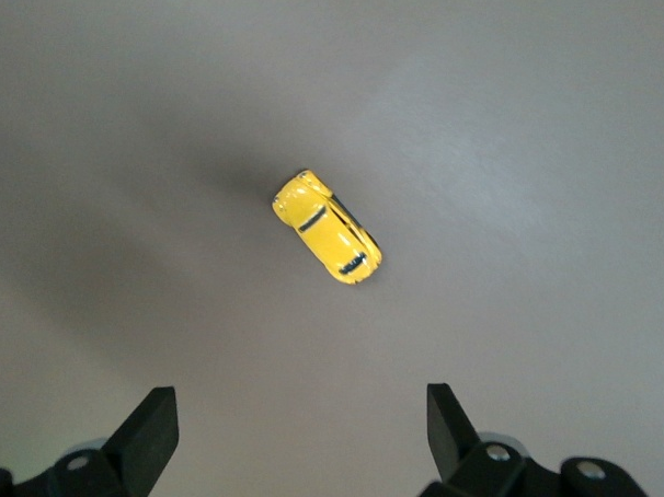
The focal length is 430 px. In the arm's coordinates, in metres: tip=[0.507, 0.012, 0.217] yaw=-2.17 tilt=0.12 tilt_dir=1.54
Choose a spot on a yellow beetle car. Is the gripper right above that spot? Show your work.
Yellow beetle car: pixel (305, 204)
Spot straight below the gripper: (339, 268)
Error right in the picture ~ -0.026 m
Error up in the picture ~ 0.052 m
Picture right, in the arm's axes = (cos(yaw), sin(yaw)) = (cos(-2.17), sin(-2.17)) = (-0.564, -0.826)
Picture up, in the arm's axes = (-sin(yaw), cos(yaw)) = (0.826, -0.564)
Move = error right * picture right + error up * picture up = -0.026 * (-0.564, -0.826) + 0.052 * (0.826, -0.564) = (0.058, -0.008) m
New position = tip + move = (0.507, 0.012) + (0.058, -0.008) = (0.565, 0.004) m
Length of the move = sqrt(0.058**2 + (-0.008)**2) = 0.059 m
Lined up (within 0.02 m)? 0.059 >= 0.02, so no
